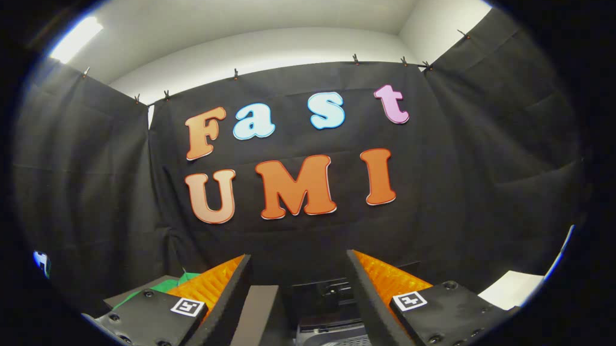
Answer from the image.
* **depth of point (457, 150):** 102.3 centimeters.
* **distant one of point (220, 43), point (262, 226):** Point (220, 43).
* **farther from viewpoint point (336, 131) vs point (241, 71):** Point (241, 71).
